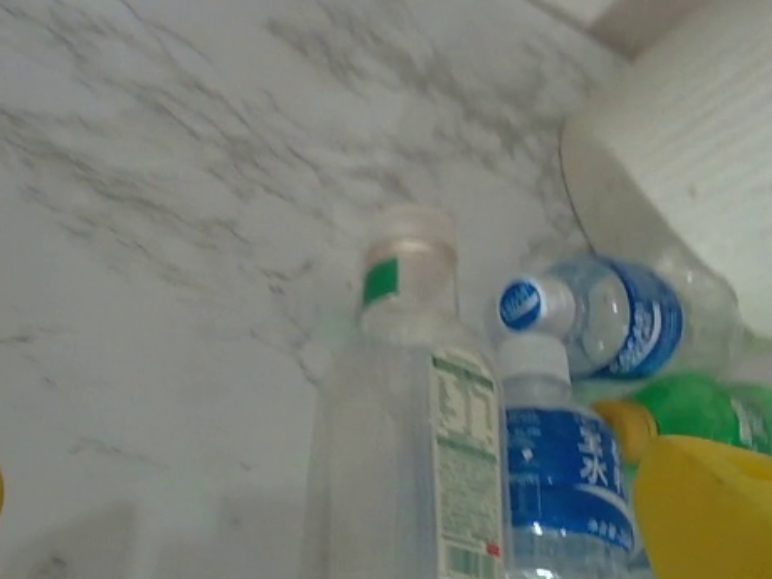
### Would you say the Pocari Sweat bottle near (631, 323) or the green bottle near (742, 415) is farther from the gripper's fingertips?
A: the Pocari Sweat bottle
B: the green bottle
B

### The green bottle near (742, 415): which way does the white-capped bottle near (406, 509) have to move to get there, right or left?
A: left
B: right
B

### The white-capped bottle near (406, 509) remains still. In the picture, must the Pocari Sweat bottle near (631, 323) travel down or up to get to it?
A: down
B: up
A

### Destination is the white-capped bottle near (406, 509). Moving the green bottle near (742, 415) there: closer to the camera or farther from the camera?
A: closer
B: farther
A

